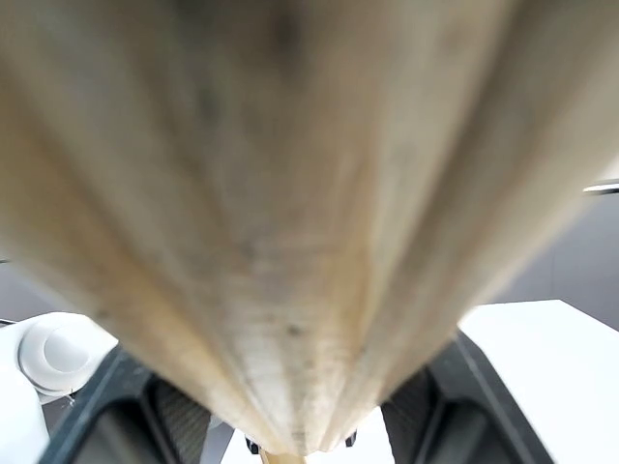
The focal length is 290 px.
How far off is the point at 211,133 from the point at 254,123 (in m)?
0.011

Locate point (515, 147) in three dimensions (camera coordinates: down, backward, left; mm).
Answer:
(-26, -75, -54)

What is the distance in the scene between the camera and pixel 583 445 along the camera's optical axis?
1.271ft

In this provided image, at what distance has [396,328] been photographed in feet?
0.218

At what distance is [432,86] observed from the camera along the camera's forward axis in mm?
70

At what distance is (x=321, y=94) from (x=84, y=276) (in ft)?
0.255

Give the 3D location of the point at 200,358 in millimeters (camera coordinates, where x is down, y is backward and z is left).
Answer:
(24, -63, 22)

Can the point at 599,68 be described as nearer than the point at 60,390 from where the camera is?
Yes

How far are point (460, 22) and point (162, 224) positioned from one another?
86 mm

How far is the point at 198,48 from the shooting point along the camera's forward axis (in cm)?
6.7

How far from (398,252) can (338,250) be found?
0.016 meters

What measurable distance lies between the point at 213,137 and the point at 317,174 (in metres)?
0.027

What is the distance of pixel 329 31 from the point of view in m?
0.065

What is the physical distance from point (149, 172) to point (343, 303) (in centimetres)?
5.8

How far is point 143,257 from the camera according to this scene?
7.6 centimetres

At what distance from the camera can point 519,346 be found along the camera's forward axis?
624 mm

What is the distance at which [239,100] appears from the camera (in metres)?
0.069

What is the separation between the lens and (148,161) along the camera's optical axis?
74 millimetres

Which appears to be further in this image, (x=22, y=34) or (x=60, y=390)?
(x=60, y=390)

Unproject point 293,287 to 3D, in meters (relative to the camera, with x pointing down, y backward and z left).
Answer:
(0.009, -0.071, 0.002)

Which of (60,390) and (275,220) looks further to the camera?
(60,390)
